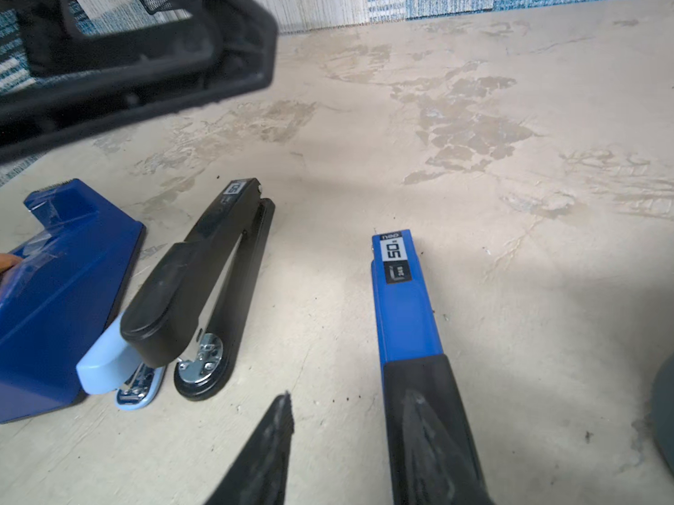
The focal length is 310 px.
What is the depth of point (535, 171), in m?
0.232
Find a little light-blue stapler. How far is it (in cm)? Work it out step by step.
Position in the image: (104, 363)
Opposite edges: (93, 344), (154, 396)
Apparent size = √((154 − 93)² + (396 − 344)²) = 80 px
Physical size ≈ 4.5 cm
Depth = focal length × physical size / apparent size = 310 × 4.5 / 80 = 17.4 cm
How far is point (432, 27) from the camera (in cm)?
43.6
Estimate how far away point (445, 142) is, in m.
0.276
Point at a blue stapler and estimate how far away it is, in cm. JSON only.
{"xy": [406, 302], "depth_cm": 14.4}
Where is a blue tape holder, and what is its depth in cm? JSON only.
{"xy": [26, 311], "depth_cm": 17.8}
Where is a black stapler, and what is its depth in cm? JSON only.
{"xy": [209, 274], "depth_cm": 18.4}
